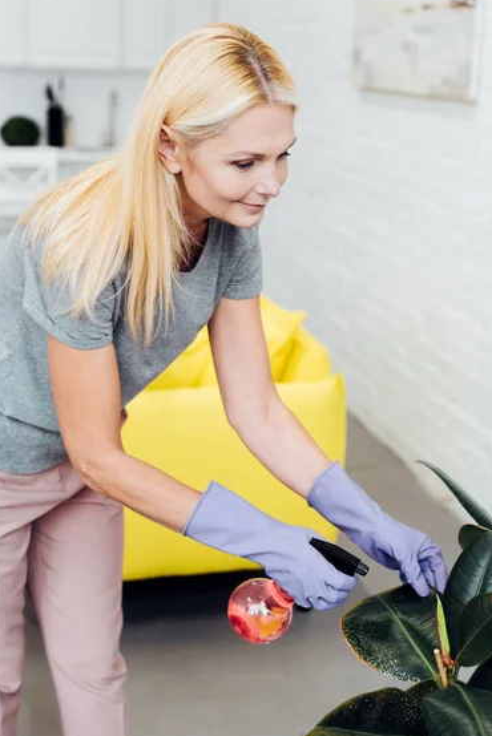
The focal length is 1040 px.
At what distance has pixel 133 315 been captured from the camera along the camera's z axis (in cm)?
137

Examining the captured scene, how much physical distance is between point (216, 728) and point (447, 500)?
1.44 m

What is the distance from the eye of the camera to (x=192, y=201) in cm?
136

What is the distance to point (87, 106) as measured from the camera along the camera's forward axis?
631 cm

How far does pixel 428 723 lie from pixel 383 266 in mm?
2891

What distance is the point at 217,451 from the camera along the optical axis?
8.03 feet

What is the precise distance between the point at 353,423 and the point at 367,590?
4.82ft

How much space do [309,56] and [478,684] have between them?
3.88m

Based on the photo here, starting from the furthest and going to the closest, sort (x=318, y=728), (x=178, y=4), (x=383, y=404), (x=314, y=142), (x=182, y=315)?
(x=178, y=4), (x=314, y=142), (x=383, y=404), (x=182, y=315), (x=318, y=728)

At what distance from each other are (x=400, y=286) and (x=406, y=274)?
63 millimetres

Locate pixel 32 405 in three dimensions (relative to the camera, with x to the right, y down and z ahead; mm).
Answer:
(-300, 53, 1456)

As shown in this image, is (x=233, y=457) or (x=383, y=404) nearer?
(x=233, y=457)

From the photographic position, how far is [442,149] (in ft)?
10.9

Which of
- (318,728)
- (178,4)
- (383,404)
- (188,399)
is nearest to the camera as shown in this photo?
(318,728)

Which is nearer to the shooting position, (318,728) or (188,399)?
(318,728)

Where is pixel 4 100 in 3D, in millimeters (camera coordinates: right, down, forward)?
(-1440, -1599, 6178)

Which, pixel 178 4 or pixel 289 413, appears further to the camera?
pixel 178 4

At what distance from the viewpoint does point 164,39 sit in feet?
19.9

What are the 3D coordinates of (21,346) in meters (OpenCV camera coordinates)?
(-0.31, -0.03, 1.42)

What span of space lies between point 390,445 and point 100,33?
10.8ft

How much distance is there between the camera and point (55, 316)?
4.31 feet

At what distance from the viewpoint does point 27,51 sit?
5836mm

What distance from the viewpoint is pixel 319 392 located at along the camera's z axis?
253 centimetres
